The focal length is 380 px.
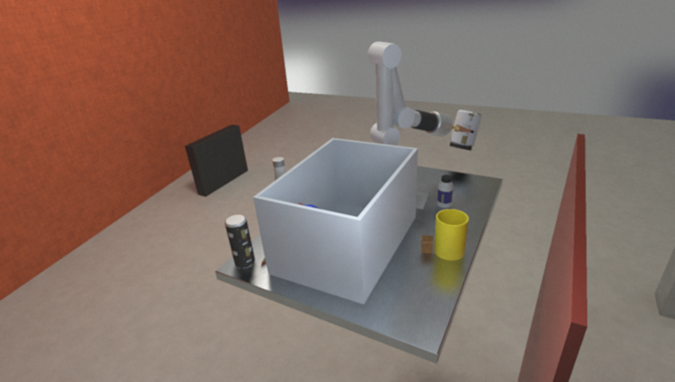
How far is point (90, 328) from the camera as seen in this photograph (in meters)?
2.108

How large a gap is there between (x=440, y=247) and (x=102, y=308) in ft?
7.017

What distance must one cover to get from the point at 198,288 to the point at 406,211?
5.706 feet

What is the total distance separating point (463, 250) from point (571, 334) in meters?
0.406

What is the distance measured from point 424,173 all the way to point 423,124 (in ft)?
0.671

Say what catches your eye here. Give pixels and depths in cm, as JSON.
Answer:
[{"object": "mug", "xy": [450, 235], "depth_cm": 92.2}, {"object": "bottle", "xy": [445, 192], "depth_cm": 114.9}, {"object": "block", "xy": [427, 244], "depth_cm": 97.4}, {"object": "can", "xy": [239, 241], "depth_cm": 94.0}]

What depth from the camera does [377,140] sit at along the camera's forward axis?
1213 mm

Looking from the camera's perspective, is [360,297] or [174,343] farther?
[174,343]

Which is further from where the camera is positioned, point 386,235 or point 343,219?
point 386,235

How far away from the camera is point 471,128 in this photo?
1365mm

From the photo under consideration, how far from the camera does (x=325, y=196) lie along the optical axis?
115.2cm

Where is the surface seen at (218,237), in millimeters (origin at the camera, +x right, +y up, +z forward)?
(-866, -339, 2800)

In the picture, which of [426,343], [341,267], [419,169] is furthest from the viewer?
[419,169]

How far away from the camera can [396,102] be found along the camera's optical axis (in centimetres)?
117.7

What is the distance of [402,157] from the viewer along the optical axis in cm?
105.9

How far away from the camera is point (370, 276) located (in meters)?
0.857

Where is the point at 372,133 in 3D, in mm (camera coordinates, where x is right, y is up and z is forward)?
(111, 184, 1228)

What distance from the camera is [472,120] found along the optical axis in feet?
4.457
